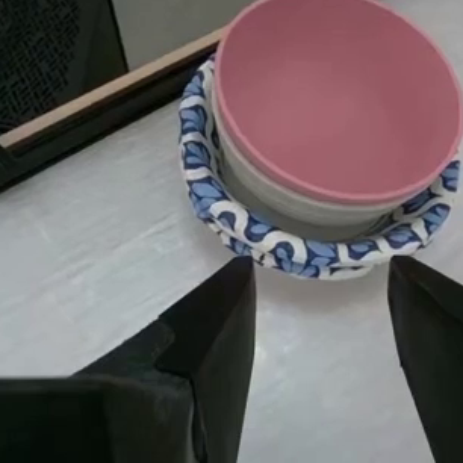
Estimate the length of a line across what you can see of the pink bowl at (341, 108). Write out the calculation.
True span ≈ 14.3 cm
Edges: (218, 96), (460, 96)
Apparent span = 460 − 218 = 242 px
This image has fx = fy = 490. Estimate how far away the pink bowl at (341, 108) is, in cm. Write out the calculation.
Depth = focal length × true span ÷ apparent span = 490 × 14.3 ÷ 242 = 29.0 cm
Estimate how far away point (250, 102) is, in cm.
28.7
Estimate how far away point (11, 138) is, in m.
0.342
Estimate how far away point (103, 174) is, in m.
0.355
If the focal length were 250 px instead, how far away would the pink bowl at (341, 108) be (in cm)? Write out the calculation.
Depth = focal length × true span ÷ apparent span = 250 × 14.3 ÷ 242 = 14.8 cm
